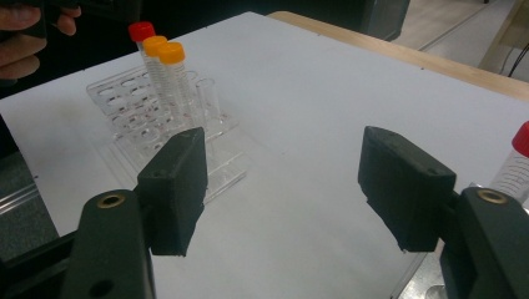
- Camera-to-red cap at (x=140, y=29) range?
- The camera is 24.4 cm from the red cap at (x=140, y=29).
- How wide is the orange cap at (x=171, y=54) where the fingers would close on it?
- 2.0 cm
